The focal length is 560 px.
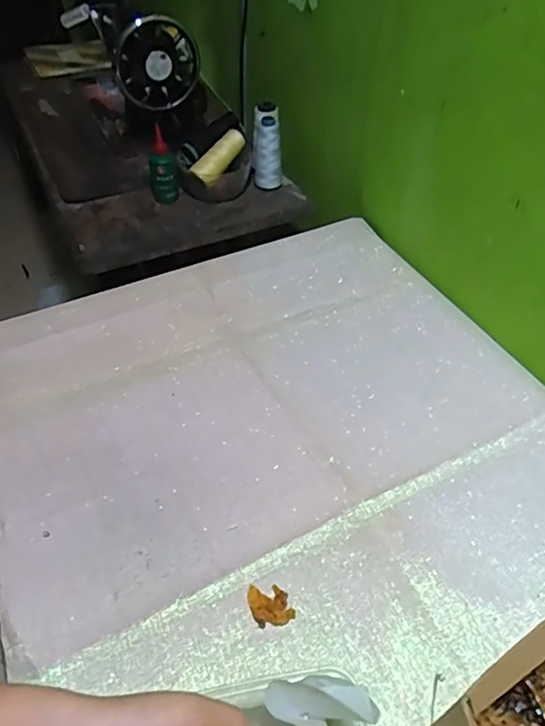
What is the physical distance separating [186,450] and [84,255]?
379 mm

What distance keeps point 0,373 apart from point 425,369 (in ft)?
1.644

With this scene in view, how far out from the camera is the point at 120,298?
2.387 ft

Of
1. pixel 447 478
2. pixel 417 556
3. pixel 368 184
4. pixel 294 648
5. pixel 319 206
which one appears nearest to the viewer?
pixel 294 648

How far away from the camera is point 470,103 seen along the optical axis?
23.73 inches

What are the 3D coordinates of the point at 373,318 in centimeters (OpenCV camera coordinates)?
(13.0, -5.7, 71.3)

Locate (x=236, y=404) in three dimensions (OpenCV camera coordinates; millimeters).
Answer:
(-41, 47, 626)

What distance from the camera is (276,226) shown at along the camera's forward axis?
2.916ft

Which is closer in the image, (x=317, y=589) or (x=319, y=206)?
(x=317, y=589)

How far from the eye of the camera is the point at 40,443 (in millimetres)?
593

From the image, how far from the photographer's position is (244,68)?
0.951 m

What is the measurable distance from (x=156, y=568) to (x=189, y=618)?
5.5cm

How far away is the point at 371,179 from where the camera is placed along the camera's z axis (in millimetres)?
802

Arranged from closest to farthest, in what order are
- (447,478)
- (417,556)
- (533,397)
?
(417,556) → (447,478) → (533,397)

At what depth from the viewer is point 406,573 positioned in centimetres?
49.3

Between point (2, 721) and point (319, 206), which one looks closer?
point (2, 721)

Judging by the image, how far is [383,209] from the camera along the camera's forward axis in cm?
80.6

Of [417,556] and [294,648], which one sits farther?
[417,556]

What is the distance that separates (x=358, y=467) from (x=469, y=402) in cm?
15.3

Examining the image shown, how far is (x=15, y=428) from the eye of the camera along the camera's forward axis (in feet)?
1.993

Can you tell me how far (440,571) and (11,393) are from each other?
1.620 ft

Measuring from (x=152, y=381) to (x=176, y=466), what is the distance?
12.1cm

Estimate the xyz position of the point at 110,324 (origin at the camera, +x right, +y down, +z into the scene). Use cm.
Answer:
(-20.6, -4.9, 70.4)
